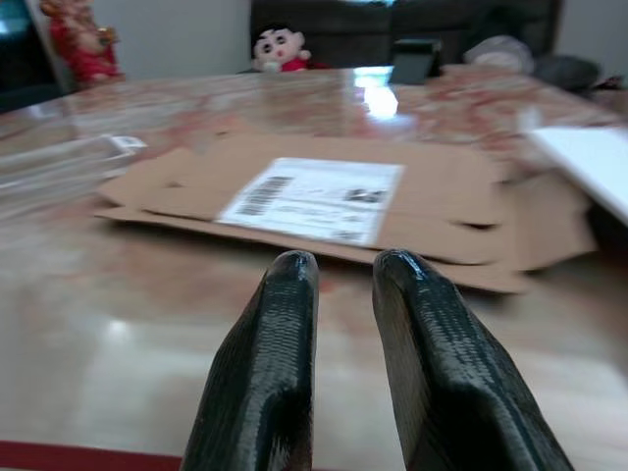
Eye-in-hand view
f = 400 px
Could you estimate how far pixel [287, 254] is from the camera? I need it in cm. approx. 9.0 centimetres
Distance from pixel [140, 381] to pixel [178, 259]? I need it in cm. approx. 8.5 centimetres
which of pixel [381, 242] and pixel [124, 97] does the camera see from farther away pixel [124, 97]
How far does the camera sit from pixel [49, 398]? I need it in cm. approx. 15.7 centimetres
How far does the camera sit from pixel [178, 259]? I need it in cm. approx. 23.2 centimetres
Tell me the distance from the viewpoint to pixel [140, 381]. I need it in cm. approx. 16.1 centimetres
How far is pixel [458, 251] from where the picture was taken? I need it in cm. approx. 20.9 centimetres
